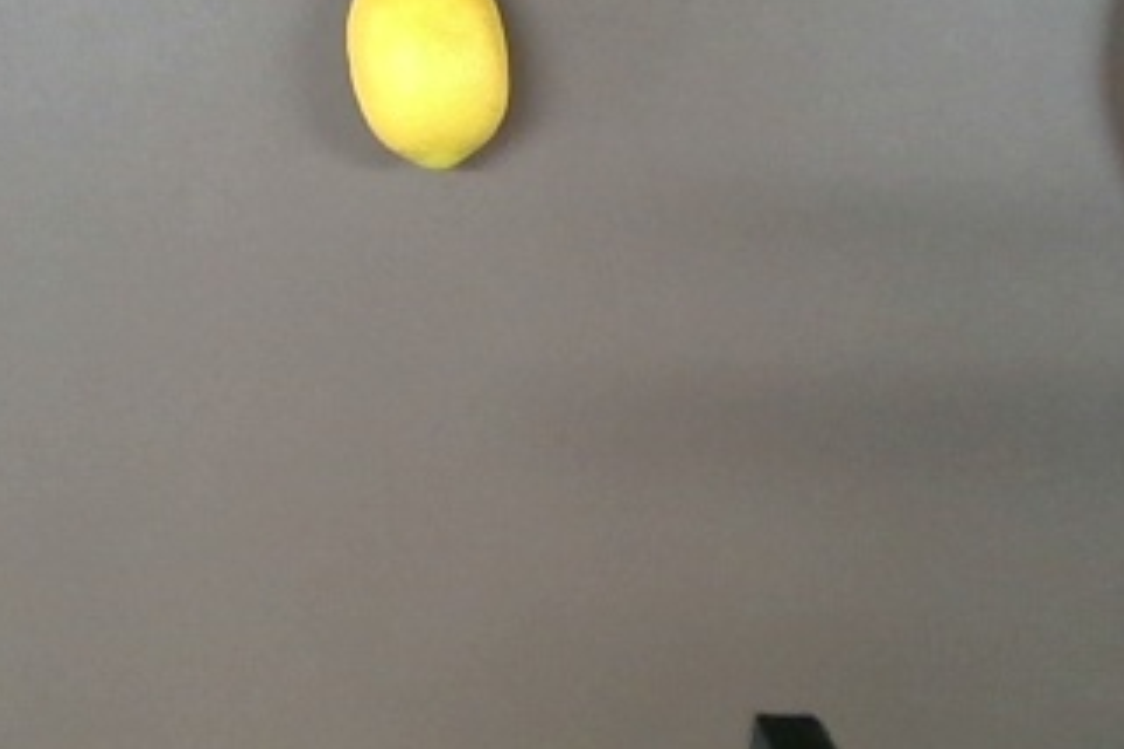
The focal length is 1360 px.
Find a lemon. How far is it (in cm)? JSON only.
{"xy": [432, 68], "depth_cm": 51.6}
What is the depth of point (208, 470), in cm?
60.0
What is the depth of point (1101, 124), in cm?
57.4
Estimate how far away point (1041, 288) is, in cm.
58.5
